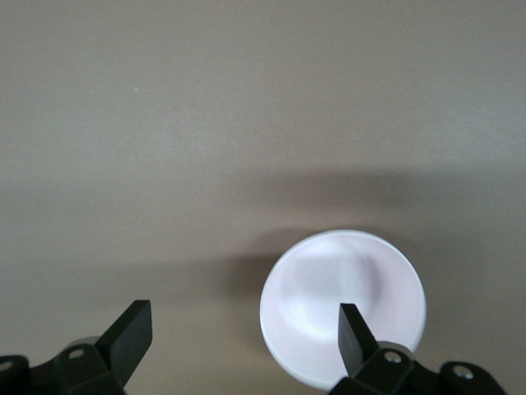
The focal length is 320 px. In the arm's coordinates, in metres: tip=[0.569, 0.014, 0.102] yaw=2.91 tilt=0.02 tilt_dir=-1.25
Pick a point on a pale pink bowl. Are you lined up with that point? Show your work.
Pale pink bowl: at (329, 297)
Spot straight below the gripper: (254, 265)
Error right in the image ≈ 0.063 m
Error up in the image ≈ -0.029 m
Image right, in the arm's axes = (cos(yaw), sin(yaw)) = (cos(2.91), sin(2.91)) = (-0.973, 0.230)
Image up, in the arm's axes = (-sin(yaw), cos(yaw)) = (-0.230, -0.973)
Move = error right × image right + error up × image up = 0.063 × (-0.973, 0.230) + (-0.029) × (-0.230, -0.973) = (-0.055, 0.043) m
New position = tip + move = (0.569, 0.014) + (-0.055, 0.043) = (0.514, 0.057) m
Length of the move = √((-0.055)² + 0.043²) = 0.070 m
Lined up (within 0.02 m)? 0.070 ≥ 0.02, so no
